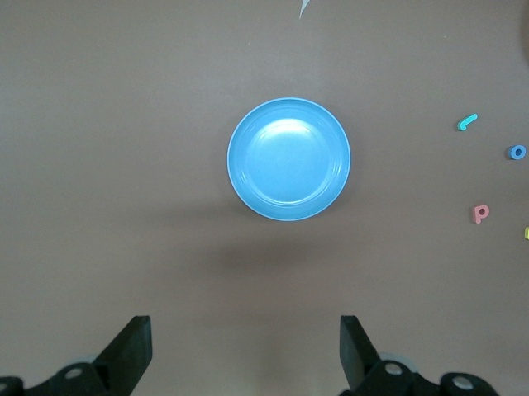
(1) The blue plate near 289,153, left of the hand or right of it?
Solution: right
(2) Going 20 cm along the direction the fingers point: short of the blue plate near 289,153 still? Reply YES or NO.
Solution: YES
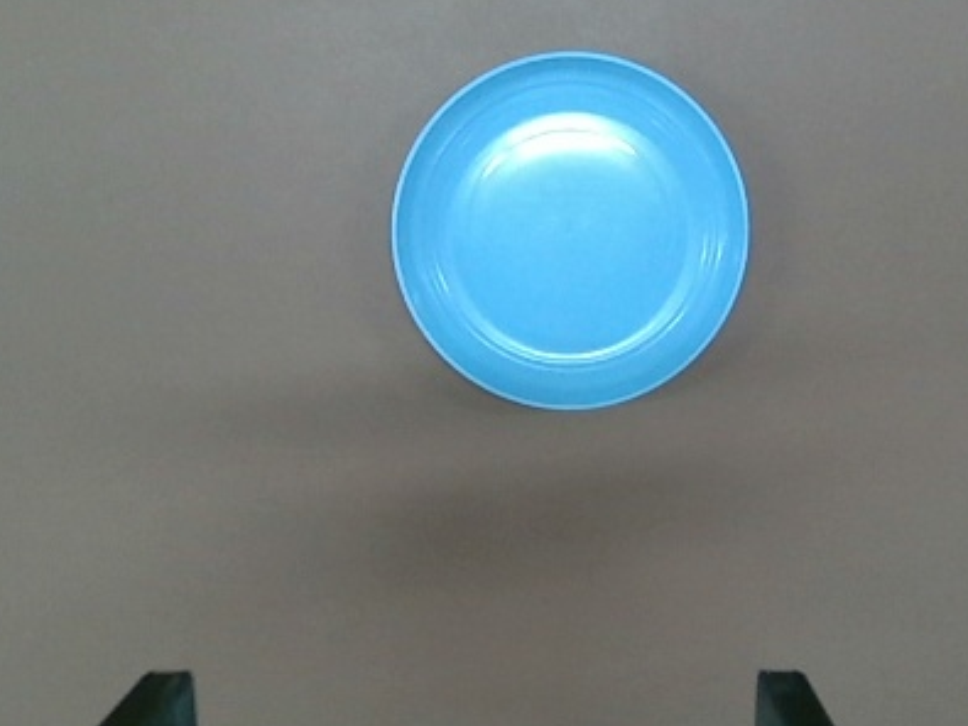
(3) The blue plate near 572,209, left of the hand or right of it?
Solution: right
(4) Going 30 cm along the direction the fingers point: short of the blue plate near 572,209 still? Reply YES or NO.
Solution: YES
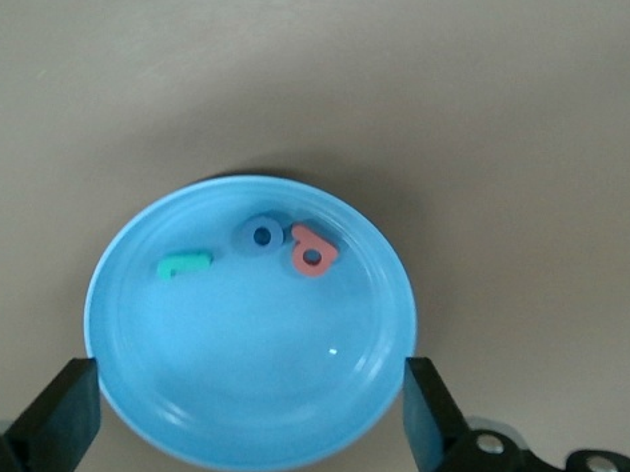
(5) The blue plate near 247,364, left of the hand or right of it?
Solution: left
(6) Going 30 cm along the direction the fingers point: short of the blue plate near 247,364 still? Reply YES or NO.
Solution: NO
